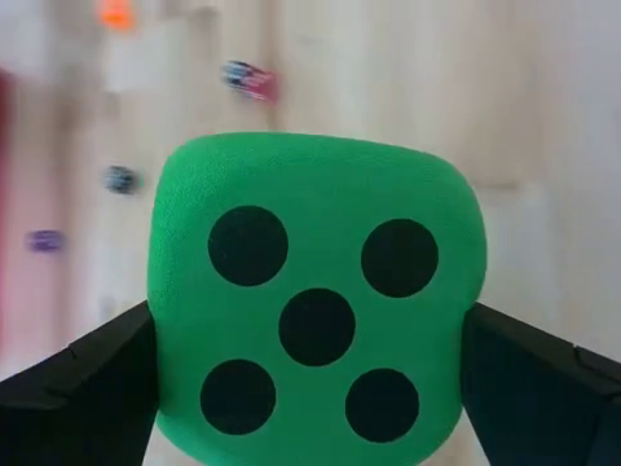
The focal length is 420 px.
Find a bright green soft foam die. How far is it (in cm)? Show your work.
Location: (315, 298)
Endpoints: (149, 299), (475, 299)
Span in pixels = 475 - 149 = 326 px
True span ~ 6.9 cm
Distance from the camera = focal length * true span / span in pixels = 420 * 6.9 / 326 = 8.9 cm
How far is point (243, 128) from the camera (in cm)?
25.7
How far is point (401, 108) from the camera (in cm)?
22.6
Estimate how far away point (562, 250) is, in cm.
19.4
